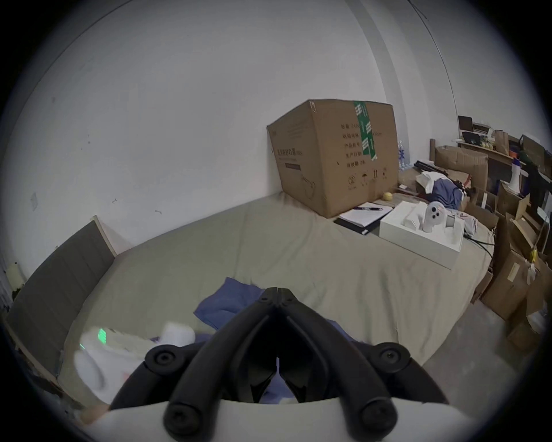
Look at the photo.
- measured depth of point (142,162): 0.834 m
- sensor-to-point (391,99) distance: 1.221 m
- point (164,203) distance from lens: 0.985 m
- Distance (point (157,263), point (142,162)): 0.719 m
- camera depth of point (279,270): 0.473 m
- farther from viewpoint point (199,298) vs point (157,263): point (157,263)
